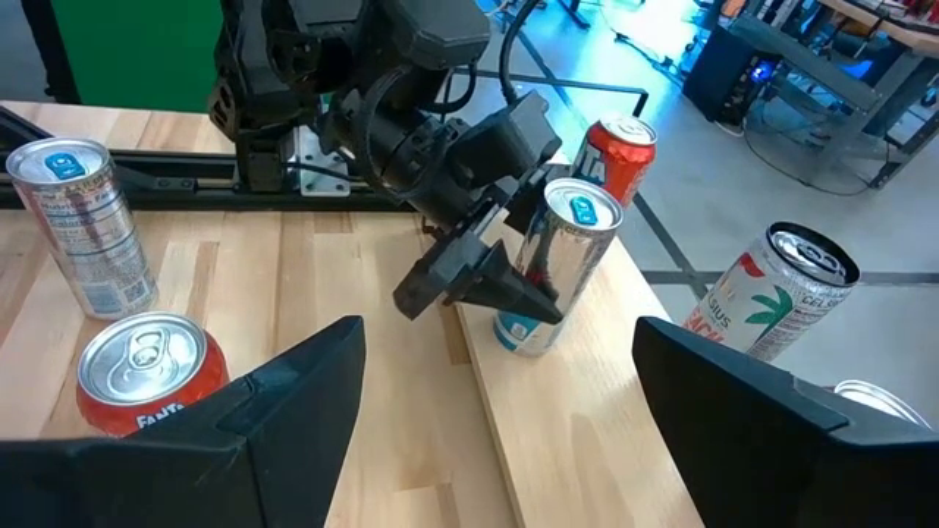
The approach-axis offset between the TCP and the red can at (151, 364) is 10 cm.
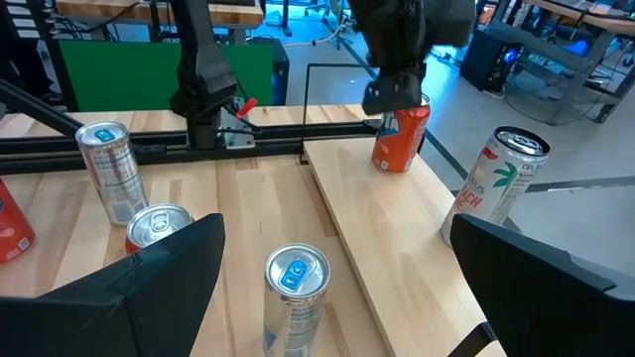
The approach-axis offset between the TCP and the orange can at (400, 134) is 39 cm.
